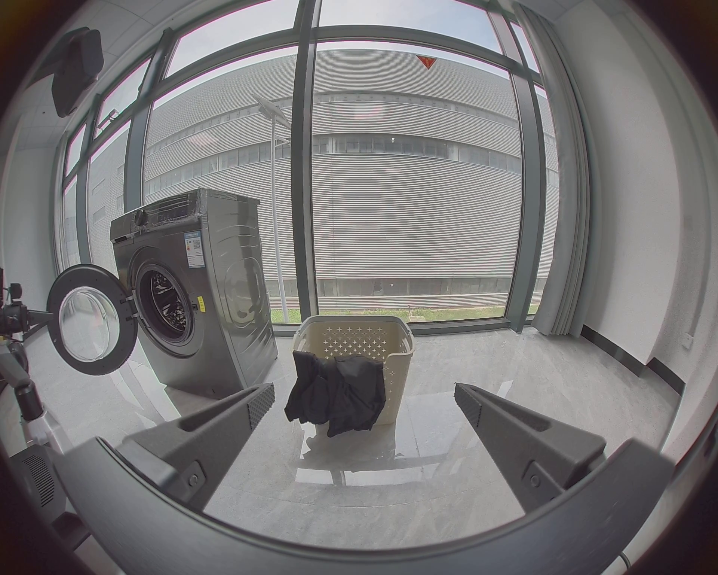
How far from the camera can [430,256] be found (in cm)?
115.9

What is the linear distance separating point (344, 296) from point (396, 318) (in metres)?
0.556

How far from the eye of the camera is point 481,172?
98.9 centimetres

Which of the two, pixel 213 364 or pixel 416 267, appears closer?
pixel 213 364

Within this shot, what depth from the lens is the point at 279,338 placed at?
48.07 inches

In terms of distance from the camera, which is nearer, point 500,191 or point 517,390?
point 517,390

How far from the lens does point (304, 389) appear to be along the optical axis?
0.515 metres

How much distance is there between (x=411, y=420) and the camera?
64.4 cm

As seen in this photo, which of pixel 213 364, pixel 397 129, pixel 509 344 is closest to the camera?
pixel 213 364

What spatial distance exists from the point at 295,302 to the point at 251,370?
1.880 feet

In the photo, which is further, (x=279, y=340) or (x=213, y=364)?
(x=279, y=340)

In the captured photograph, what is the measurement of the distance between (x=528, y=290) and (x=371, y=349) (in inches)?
46.03

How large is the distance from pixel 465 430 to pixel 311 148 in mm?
1523

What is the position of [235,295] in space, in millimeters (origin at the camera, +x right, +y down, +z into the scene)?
(-459, 33, 646)

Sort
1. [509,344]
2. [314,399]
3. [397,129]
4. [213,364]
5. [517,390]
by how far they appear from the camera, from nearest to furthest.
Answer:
[314,399], [213,364], [517,390], [397,129], [509,344]

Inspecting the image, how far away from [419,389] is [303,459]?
55.8 centimetres

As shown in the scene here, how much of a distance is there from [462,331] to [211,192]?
1.538 m

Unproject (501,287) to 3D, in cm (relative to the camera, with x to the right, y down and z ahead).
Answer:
(104.9, 0.2, 124.5)

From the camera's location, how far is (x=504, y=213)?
107.4 cm

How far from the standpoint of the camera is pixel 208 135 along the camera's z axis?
879mm

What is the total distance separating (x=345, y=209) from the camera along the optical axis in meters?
1.061

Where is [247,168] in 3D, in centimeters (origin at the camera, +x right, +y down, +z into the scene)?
(-67.8, -71.9, 96.4)

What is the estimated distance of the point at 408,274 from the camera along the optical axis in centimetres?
119.5
